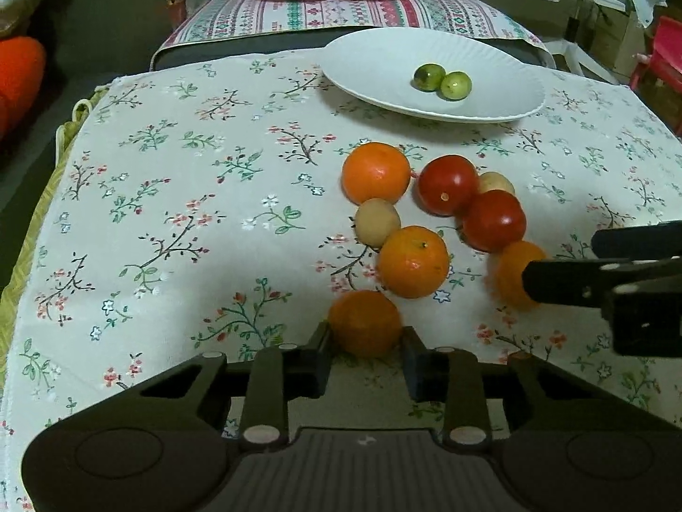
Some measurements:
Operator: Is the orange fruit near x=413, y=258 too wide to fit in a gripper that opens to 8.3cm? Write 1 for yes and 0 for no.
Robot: 0
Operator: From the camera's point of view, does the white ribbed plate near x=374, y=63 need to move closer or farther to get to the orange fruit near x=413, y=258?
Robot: Closer
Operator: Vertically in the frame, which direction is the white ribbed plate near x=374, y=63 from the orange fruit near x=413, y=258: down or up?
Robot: Up
